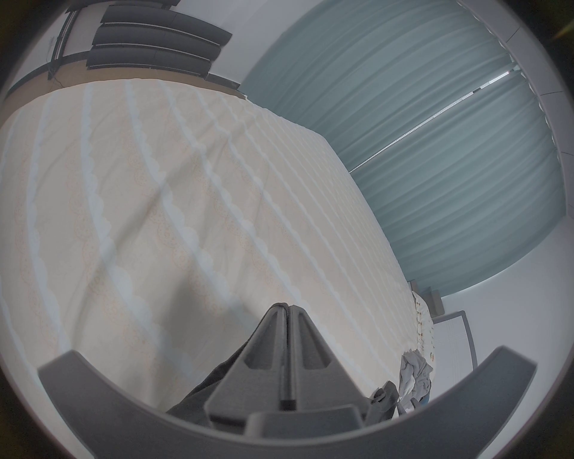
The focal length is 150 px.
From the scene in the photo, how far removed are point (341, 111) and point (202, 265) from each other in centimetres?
158.7

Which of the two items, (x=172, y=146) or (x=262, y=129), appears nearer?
(x=172, y=146)

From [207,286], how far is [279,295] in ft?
0.315

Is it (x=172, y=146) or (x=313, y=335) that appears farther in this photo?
(x=172, y=146)

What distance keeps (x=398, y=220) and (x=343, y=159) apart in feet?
2.478

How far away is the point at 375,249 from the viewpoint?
2.126 ft

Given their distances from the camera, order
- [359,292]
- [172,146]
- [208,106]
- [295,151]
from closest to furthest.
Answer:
[172,146] → [208,106] → [359,292] → [295,151]

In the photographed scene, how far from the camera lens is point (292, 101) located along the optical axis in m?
1.308

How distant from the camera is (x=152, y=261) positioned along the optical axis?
114 millimetres

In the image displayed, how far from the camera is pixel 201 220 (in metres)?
0.167

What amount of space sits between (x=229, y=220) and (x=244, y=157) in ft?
0.492

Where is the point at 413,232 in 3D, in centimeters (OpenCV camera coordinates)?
(118.4, 2.8, 119.6)

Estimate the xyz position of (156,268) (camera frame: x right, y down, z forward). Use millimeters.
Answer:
(-118, 36, 114)

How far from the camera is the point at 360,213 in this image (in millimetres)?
729

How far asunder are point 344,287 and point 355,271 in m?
0.096

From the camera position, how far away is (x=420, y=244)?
119.4cm

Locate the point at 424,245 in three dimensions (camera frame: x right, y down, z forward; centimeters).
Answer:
(132.8, 15.4, 117.2)

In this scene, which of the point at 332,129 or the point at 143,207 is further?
the point at 332,129

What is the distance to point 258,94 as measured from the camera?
1.453m

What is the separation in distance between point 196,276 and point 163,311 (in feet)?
0.150

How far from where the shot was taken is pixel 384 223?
130.7 cm

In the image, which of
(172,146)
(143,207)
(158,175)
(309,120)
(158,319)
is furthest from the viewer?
(309,120)

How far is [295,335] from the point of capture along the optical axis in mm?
67
